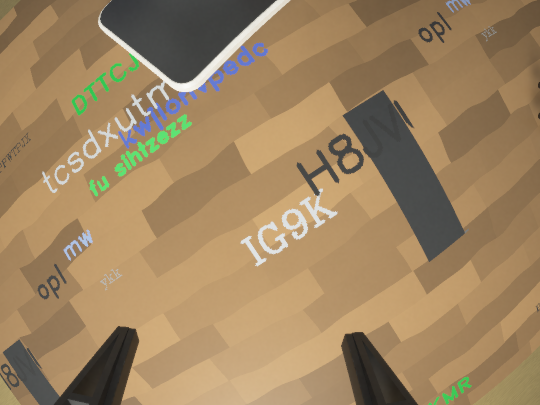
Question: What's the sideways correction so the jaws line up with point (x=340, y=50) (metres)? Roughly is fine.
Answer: It comes to 0.05 m to the right.

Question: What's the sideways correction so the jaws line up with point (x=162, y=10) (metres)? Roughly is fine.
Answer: It comes to 0.04 m to the left.

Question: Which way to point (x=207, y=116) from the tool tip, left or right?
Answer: Hmm, left.

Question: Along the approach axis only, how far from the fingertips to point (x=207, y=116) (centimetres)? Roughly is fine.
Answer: Close to 8 cm.

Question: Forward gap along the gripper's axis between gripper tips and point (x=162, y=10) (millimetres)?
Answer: Point (x=162, y=10) is 93 mm ahead.

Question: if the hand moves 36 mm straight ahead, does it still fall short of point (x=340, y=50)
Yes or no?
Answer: yes

